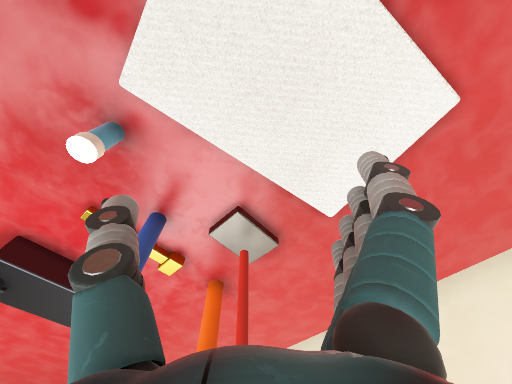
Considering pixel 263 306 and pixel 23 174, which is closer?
pixel 23 174

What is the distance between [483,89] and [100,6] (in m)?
0.438

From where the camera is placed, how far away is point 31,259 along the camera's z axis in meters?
0.358

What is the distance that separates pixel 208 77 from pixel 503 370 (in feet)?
2.515

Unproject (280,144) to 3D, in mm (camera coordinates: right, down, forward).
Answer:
(32, -61, 285)

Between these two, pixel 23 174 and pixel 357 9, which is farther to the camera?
pixel 23 174

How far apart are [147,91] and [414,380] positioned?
29.6cm

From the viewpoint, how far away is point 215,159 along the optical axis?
1.005ft

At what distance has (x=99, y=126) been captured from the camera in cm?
25.8

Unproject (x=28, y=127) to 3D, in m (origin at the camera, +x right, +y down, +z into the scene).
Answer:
(-0.286, -0.081, 0.277)

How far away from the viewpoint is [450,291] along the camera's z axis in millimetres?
581

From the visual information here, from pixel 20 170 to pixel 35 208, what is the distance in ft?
0.217

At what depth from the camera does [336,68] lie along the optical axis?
0.241 metres

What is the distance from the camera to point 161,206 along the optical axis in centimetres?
34.5

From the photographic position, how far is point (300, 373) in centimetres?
3.1

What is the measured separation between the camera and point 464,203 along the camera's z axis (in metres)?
0.359

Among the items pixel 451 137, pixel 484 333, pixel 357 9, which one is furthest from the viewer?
pixel 484 333

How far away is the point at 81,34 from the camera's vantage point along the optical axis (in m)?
0.229

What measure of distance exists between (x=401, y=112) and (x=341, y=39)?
0.115m

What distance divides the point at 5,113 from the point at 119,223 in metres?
0.303

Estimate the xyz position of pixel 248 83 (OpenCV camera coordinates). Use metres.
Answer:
(-0.008, -0.122, 0.247)

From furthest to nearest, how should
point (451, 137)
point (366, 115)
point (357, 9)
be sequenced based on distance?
point (451, 137), point (366, 115), point (357, 9)

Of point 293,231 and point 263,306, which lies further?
point 263,306
